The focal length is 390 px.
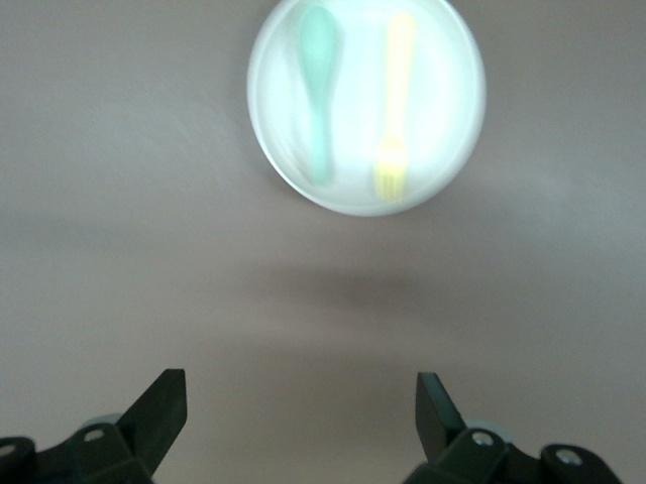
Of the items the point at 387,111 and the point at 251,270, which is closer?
the point at 387,111

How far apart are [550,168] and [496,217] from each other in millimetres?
68

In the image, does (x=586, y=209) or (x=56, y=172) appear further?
(x=586, y=209)

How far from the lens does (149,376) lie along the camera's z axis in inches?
15.40

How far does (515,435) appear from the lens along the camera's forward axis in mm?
422

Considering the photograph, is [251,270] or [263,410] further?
[263,410]

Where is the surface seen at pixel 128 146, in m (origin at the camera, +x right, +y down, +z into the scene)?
(-0.178, -0.090, 0.351)

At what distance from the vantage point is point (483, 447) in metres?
0.102

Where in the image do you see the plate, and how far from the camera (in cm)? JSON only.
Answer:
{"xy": [449, 91], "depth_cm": 35.2}

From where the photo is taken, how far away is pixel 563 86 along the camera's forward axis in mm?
358

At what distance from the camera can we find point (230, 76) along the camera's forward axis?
0.345 meters

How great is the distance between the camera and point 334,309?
38.7 centimetres

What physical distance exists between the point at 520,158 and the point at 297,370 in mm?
300

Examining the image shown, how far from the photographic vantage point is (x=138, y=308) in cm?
37.8

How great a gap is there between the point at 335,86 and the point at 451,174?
0.442 ft

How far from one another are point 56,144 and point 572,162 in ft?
1.573

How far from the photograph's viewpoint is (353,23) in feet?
1.112

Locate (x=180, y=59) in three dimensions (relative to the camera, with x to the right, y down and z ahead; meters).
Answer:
(-0.128, -0.164, 0.341)
